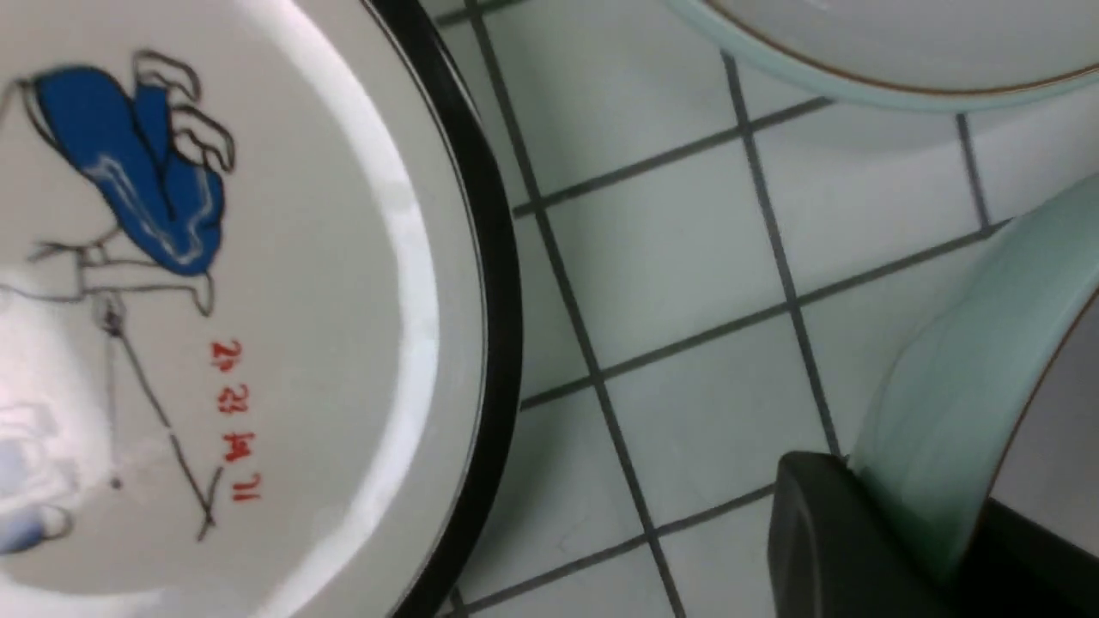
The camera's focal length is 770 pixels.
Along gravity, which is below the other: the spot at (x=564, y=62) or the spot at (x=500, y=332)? the spot at (x=564, y=62)
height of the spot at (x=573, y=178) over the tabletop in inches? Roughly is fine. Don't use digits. zero inches
